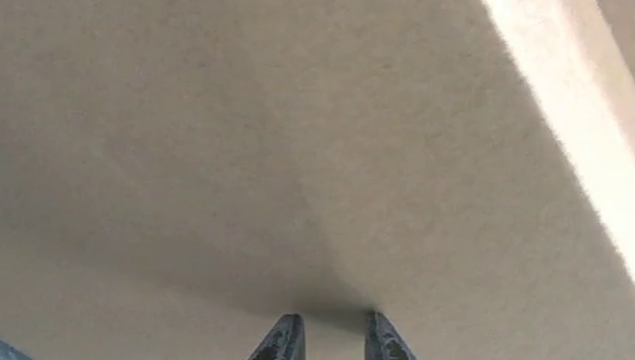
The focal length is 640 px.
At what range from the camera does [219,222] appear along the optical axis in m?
0.135

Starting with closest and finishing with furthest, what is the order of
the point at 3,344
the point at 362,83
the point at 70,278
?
the point at 362,83 < the point at 70,278 < the point at 3,344

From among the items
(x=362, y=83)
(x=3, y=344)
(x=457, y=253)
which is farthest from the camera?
(x=3, y=344)

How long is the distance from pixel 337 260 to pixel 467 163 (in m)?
0.038

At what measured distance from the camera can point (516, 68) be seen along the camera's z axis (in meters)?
0.099

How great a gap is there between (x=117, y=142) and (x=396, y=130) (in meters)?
0.053

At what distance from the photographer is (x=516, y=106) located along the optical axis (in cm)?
10.3

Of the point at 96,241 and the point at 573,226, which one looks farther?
the point at 96,241

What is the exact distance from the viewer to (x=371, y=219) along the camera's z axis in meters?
0.126

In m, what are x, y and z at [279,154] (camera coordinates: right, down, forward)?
(-0.007, -0.004, 0.118)

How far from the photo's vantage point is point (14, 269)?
16.7cm

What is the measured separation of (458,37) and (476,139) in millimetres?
20

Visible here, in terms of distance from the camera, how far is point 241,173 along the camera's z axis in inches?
4.88

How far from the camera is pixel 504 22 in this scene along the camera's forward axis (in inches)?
3.85

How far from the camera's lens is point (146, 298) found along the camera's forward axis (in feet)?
0.534

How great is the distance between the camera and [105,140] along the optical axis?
0.124m

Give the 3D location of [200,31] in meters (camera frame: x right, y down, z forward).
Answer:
(-0.018, -0.023, 0.103)

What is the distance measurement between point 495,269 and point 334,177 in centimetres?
4.0

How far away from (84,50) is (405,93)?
5.3cm

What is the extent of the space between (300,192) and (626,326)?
8.0 cm

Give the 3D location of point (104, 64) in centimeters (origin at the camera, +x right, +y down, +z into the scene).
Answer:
(-3.6, -1.9, 11.1)

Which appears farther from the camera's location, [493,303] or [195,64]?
[493,303]

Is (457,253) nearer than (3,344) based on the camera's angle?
Yes
